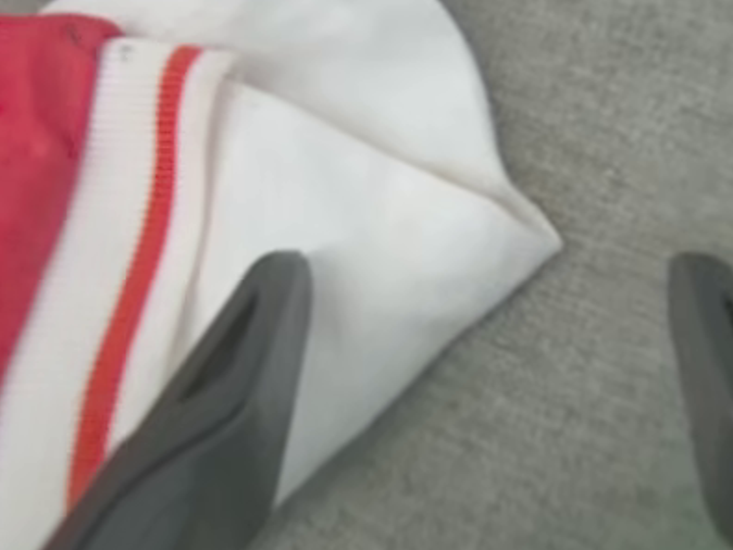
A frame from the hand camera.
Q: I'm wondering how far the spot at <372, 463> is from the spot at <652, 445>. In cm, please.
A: 3.6 cm
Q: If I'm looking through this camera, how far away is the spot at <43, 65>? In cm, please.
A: 12.6 cm
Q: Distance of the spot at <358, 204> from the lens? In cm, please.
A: 11.3 cm
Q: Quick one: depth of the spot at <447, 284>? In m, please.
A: 0.113 m
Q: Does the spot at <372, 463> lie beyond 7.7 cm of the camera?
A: yes
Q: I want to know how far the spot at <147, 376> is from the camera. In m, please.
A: 0.115 m
